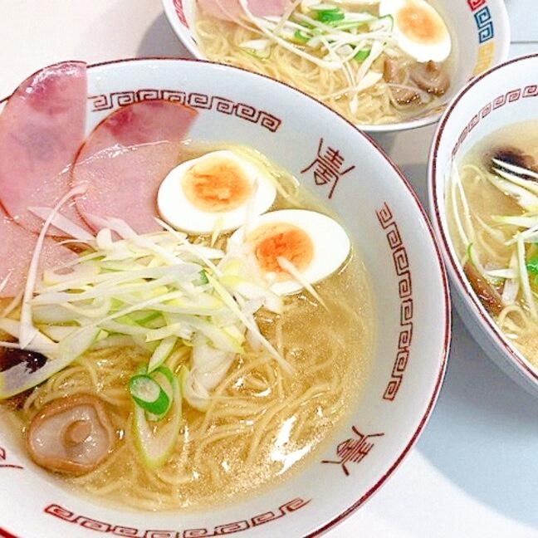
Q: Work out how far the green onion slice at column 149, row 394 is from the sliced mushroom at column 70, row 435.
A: 3.6 cm
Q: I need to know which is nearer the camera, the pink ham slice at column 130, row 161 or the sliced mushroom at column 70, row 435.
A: The sliced mushroom
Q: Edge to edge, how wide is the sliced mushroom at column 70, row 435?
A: 3.6 cm
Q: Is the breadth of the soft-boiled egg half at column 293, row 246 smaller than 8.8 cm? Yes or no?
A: Yes
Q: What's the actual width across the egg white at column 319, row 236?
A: 4.0 cm
